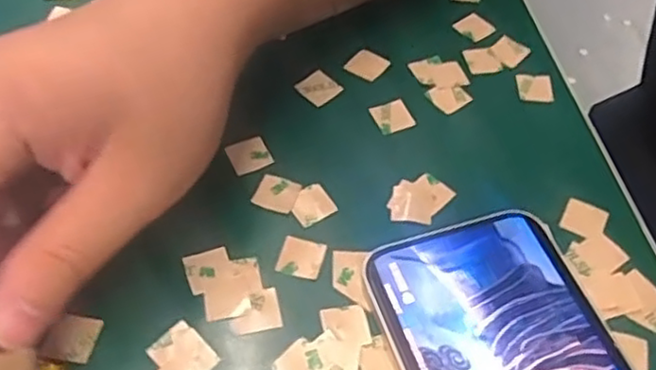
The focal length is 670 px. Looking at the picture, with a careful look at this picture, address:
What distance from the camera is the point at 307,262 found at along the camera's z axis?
0.239m

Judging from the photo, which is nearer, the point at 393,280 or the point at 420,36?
the point at 393,280

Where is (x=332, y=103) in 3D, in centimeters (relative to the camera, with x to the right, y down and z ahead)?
(0.2, -3.4, 28.5)

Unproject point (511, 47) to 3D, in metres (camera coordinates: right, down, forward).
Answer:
(0.085, -0.064, 0.308)

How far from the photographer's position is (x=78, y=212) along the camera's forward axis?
0.186 meters

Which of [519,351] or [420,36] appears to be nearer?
[519,351]

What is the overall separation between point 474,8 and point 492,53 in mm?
32

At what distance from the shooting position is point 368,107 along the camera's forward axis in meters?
0.284

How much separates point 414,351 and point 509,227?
0.061 metres

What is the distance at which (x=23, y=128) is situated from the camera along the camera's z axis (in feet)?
0.567

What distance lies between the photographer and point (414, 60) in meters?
0.302

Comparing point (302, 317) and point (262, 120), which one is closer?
point (302, 317)

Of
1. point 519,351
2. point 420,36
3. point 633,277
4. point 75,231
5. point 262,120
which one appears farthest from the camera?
point 420,36

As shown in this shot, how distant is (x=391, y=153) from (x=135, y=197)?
113 millimetres

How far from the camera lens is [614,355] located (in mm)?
213

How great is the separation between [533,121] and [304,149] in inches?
3.91

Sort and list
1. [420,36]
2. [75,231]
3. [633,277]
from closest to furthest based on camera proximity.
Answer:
[75,231]
[633,277]
[420,36]

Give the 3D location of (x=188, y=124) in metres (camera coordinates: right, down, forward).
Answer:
(-0.041, -0.018, 0.200)

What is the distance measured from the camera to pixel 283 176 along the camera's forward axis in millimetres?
260

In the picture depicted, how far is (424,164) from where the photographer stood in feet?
0.877

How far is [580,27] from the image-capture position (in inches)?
58.12

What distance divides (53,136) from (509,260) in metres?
0.152

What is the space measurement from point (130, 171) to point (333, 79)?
0.124m
